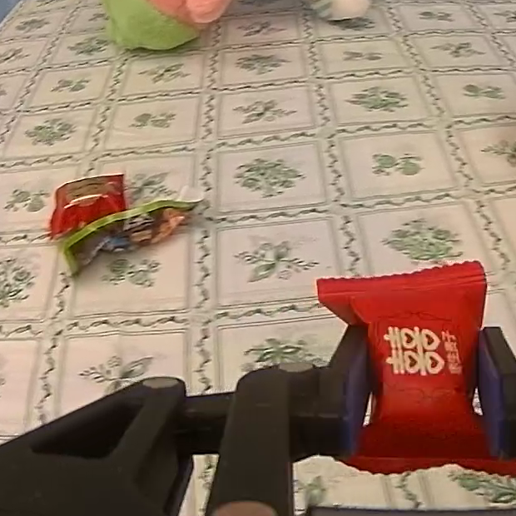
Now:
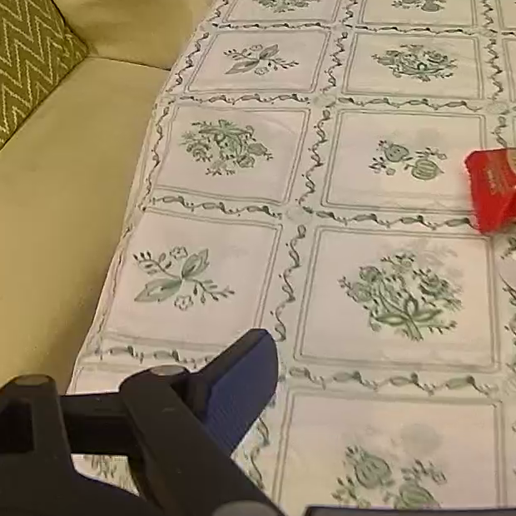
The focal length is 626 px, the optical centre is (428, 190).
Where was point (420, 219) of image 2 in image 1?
[25, 236]
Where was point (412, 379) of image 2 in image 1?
out of view
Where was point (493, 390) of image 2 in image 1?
[39, 332]
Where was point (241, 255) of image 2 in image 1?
out of view
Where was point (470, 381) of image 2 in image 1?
[28, 327]
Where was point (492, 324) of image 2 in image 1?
[48, 294]
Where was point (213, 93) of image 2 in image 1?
out of view
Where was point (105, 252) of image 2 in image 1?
out of view
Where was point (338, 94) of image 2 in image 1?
out of view
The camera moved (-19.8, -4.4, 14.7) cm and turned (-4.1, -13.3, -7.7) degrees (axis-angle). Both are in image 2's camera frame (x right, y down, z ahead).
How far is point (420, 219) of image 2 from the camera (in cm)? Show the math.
Same point in image 1: (25, 236)
Lens distortion: too large to triangulate
Depth ≈ 30.7 cm
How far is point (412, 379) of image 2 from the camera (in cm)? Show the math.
Same point in image 1: out of view, so can't triangulate
Depth ≈ 24.4 cm
